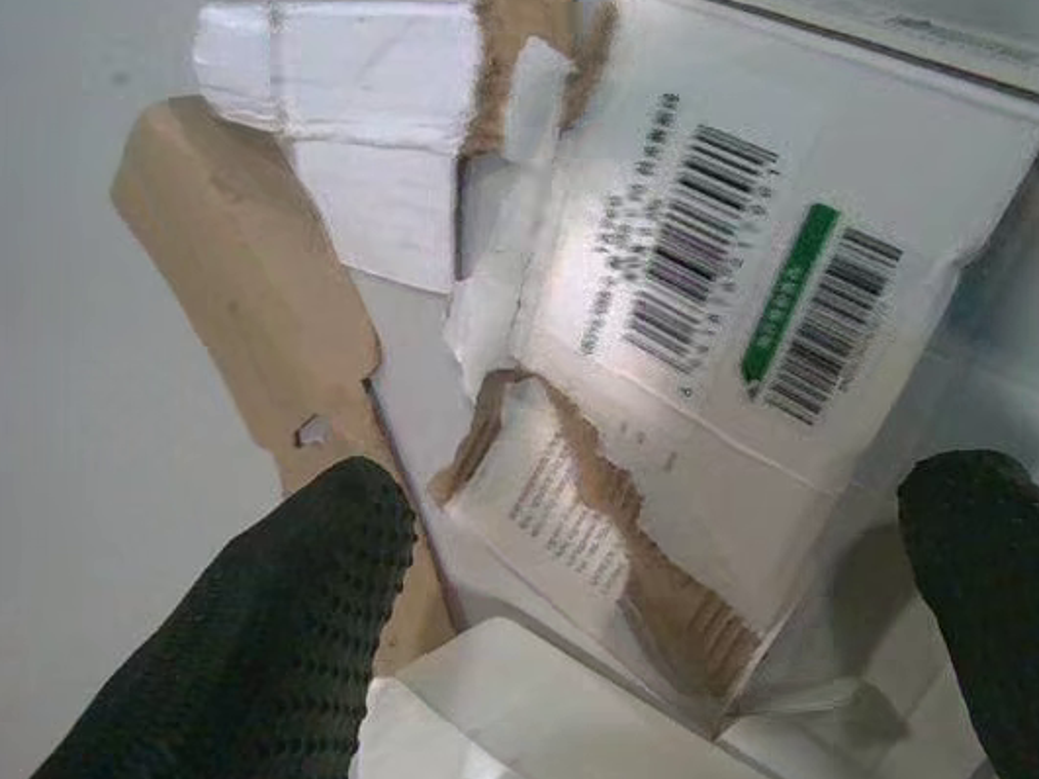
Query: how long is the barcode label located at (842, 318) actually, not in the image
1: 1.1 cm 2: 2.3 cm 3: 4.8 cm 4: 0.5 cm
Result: 2: 2.3 cm
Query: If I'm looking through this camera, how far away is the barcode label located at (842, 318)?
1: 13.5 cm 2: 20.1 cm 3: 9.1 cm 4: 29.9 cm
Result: 3: 9.1 cm
